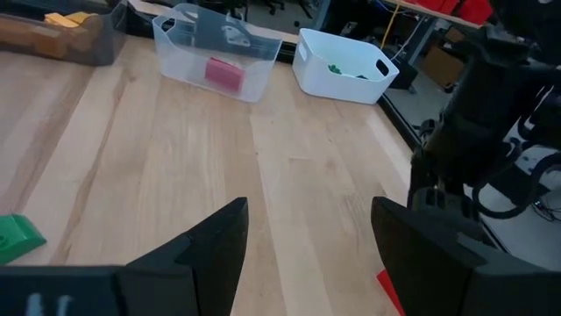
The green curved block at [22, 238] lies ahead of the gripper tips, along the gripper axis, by 8 cm.
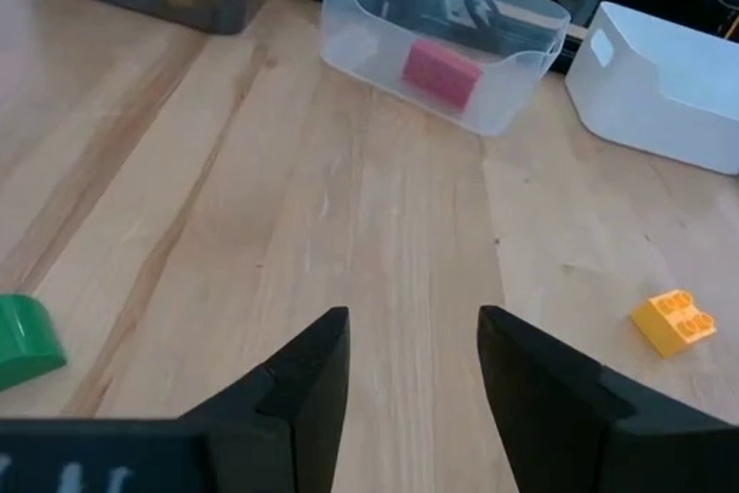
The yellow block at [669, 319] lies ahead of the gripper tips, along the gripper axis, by 13 cm.
